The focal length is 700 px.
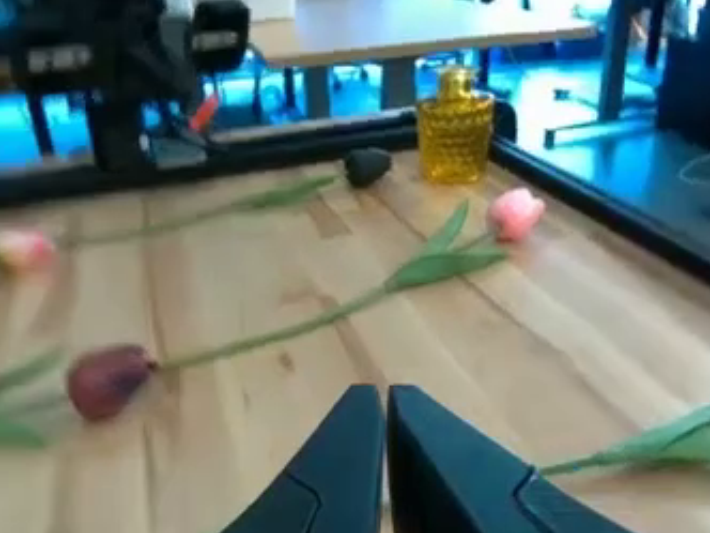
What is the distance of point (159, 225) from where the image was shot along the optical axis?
612 millimetres

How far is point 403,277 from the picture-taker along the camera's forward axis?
48.3cm

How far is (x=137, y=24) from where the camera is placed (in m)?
0.520

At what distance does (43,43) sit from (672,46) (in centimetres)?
369.3

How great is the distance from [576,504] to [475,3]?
222.6 cm

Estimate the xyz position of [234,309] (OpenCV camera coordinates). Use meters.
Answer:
(-0.082, 0.029, 0.466)

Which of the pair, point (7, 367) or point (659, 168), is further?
point (659, 168)

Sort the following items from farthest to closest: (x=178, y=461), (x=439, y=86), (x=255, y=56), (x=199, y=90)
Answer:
(x=255, y=56)
(x=439, y=86)
(x=199, y=90)
(x=178, y=461)

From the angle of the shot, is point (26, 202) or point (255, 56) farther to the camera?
point (255, 56)

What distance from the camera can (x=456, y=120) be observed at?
25.81 inches

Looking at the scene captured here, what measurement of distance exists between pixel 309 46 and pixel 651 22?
3255 mm

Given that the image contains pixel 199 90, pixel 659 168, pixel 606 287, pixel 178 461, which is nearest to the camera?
pixel 178 461

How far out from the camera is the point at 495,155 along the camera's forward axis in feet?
2.372

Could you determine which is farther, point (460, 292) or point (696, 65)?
point (696, 65)

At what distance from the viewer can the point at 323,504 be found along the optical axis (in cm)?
6.6

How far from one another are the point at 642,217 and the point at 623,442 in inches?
10.21

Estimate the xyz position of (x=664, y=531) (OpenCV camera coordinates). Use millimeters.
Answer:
(124, 106, 277)

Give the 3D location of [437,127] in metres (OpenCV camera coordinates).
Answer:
(0.076, -0.129, 0.663)

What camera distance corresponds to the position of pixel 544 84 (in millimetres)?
4570

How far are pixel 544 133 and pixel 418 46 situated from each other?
91.21 inches

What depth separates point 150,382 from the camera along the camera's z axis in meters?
0.393

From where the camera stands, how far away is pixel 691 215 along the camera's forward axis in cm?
269.3

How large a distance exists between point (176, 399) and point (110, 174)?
0.396 meters
